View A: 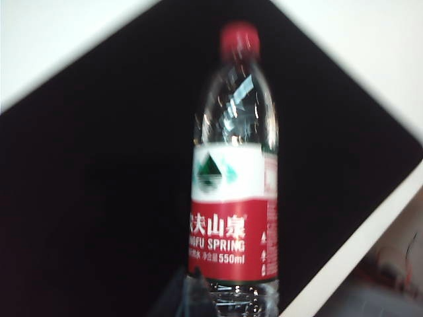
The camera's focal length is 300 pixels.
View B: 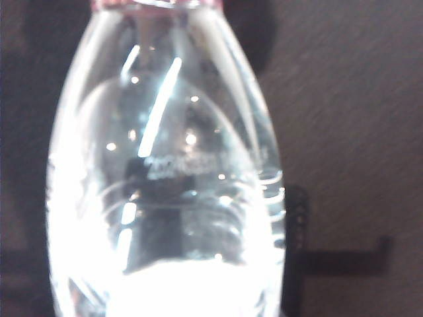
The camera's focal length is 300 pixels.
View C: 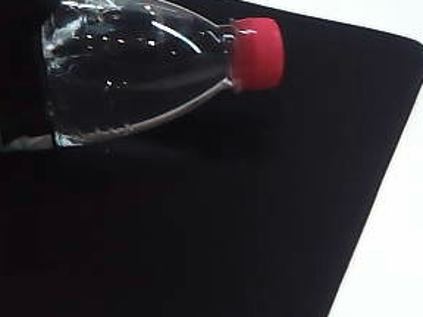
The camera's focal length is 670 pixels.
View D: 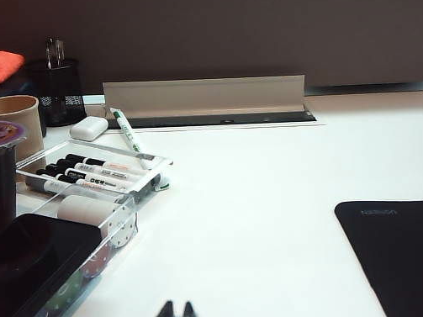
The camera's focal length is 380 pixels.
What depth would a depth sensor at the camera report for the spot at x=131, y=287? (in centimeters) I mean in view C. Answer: Roughly 24.5 centimeters.
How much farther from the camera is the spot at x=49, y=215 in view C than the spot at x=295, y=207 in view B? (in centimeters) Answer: 15.0 centimeters.
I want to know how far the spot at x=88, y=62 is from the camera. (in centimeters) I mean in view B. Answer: Roughly 9.9 centimeters.
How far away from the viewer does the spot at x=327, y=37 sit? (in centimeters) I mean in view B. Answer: Roughly 10.3 centimeters.
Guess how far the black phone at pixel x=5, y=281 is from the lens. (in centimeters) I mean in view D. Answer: Roughly 25.0 centimeters.
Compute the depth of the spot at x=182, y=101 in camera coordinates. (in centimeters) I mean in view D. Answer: Roughly 69.0 centimeters.
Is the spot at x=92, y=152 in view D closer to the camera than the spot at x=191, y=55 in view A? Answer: No.
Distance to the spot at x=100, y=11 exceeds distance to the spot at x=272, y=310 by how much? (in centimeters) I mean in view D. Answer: Roughly 36.3 centimeters.
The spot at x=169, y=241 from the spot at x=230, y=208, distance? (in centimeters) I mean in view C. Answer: Roughly 3.0 centimeters.
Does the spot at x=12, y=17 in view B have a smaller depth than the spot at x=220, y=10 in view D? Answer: Yes.
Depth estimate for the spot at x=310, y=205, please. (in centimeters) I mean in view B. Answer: Roughly 11.9 centimeters.
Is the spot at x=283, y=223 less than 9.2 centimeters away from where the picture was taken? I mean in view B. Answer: No.
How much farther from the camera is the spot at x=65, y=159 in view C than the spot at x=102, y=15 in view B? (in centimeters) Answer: 19.5 centimeters.
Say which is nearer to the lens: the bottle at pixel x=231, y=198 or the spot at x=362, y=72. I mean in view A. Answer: The bottle at pixel x=231, y=198.
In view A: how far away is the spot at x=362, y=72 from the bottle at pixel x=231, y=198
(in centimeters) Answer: Roughly 19.7 centimeters.
